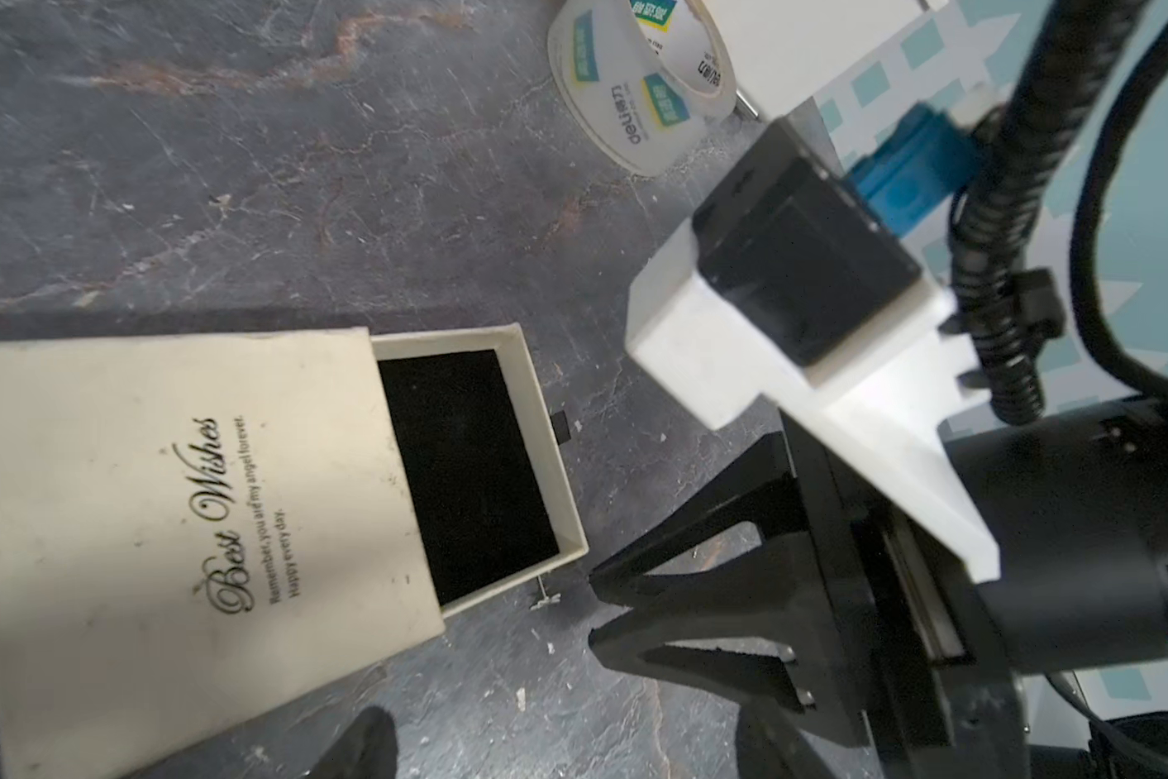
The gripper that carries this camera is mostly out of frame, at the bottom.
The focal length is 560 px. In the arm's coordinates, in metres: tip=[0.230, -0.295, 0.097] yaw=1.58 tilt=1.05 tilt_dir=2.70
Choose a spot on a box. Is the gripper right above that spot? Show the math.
Box: at (245, 508)
Where the gripper would land: (379, 719)
Gap right in the picture ≈ -0.050 m
Gap up in the picture ≈ 0.040 m
Picture right, in the arm's axes = (cos(yaw), sin(yaw)) = (cos(1.58), sin(1.58)) = (-0.009, 1.000)
Picture up, in the arm's axes = (-sin(yaw), cos(yaw)) = (-1.000, -0.009)
Move = gap right · picture right + gap up · picture up = -0.050 · (-0.009, 1.000) + 0.040 · (-1.000, -0.009) = (-0.040, -0.050) m
Goal = tip + move = (0.230, -0.295) + (-0.040, -0.050) = (0.190, -0.345) m
Length of the move = √((-0.040)² + (-0.050)²) = 0.064 m
Lined up (within 0.02 m)? 0.064 ≥ 0.02, so no
